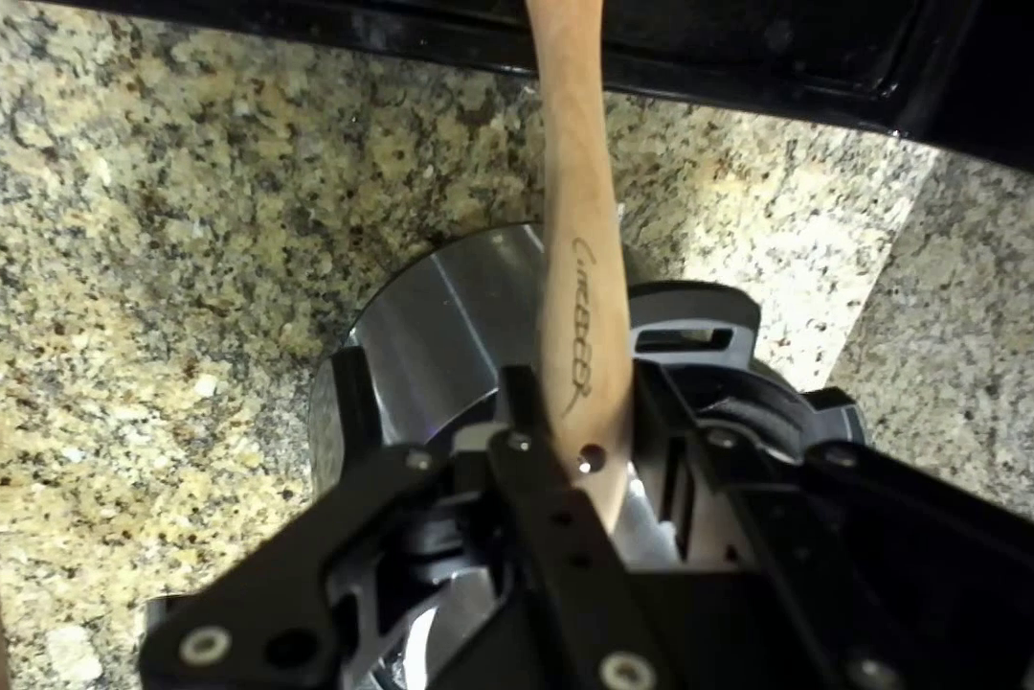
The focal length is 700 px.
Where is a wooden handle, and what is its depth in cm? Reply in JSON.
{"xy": [584, 305], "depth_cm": 16.0}
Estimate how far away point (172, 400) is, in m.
0.438
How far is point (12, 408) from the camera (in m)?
0.416
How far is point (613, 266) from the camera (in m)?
0.164
